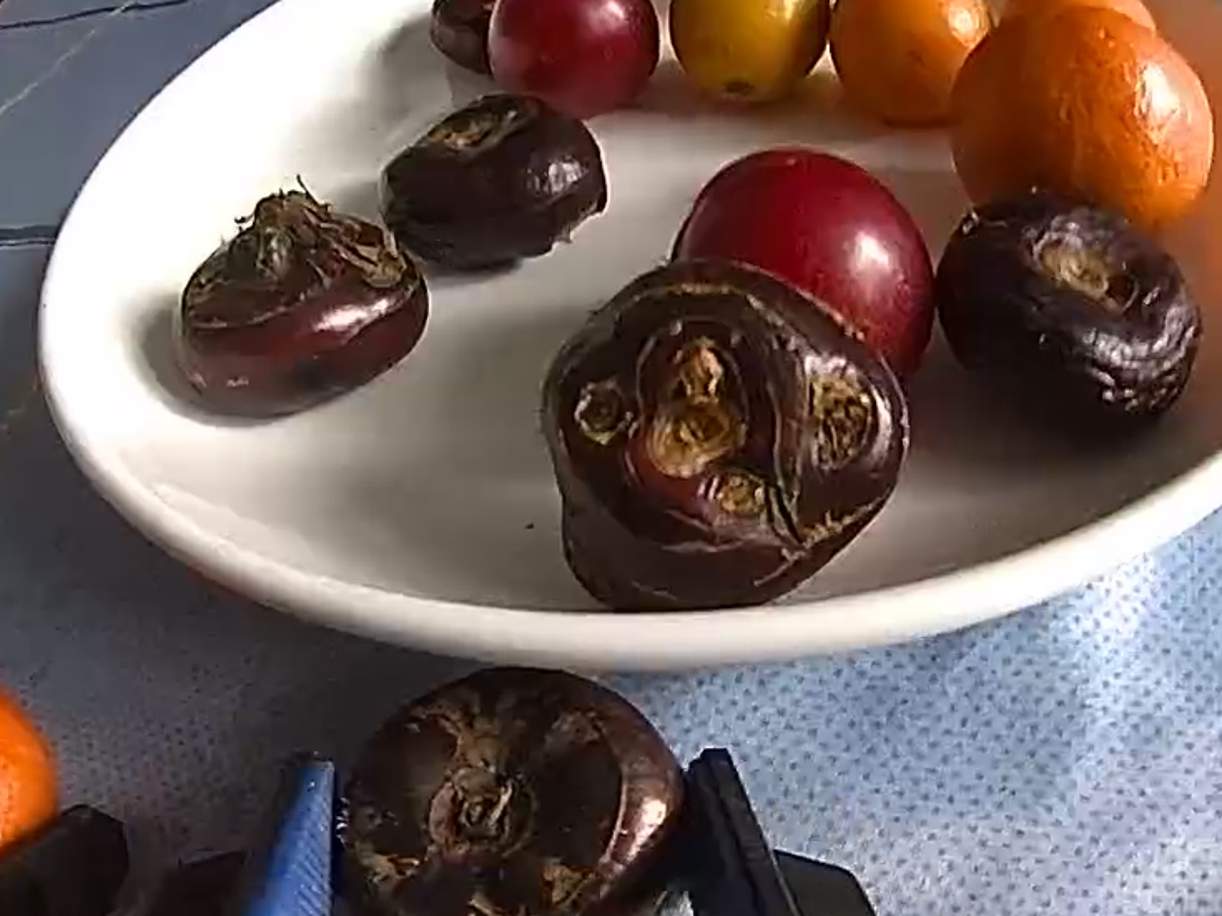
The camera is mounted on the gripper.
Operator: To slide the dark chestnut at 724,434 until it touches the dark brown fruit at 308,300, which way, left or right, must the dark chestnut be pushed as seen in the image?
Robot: Left.
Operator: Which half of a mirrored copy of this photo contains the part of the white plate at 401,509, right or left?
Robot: Right.
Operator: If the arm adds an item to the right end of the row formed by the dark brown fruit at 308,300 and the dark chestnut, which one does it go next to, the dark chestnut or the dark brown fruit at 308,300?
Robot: The dark chestnut.
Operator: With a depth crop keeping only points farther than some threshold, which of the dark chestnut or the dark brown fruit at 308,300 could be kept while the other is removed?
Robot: The dark brown fruit.
